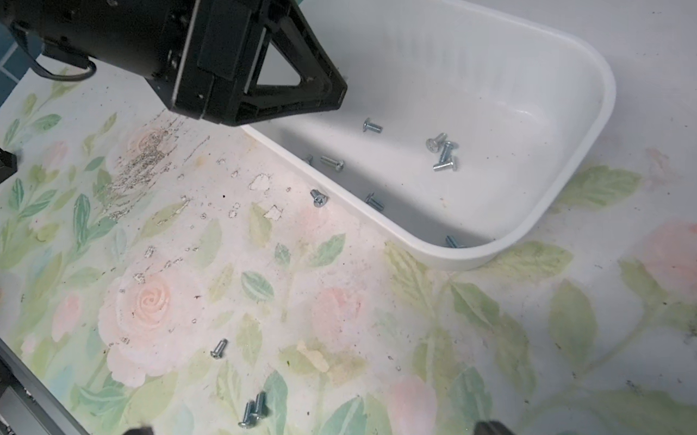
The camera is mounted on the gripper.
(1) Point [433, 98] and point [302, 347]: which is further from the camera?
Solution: Point [433, 98]
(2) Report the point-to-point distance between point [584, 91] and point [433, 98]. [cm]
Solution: Roughly 11.0cm
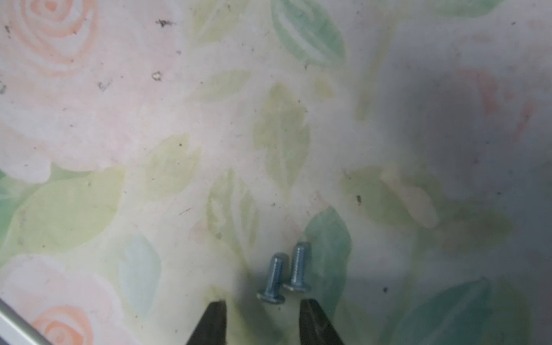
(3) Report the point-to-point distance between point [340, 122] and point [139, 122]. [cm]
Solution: Roughly 8.3cm
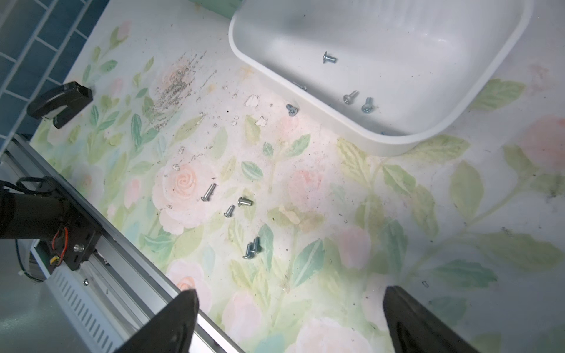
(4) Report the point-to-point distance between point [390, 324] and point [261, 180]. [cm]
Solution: Roughly 19.1cm
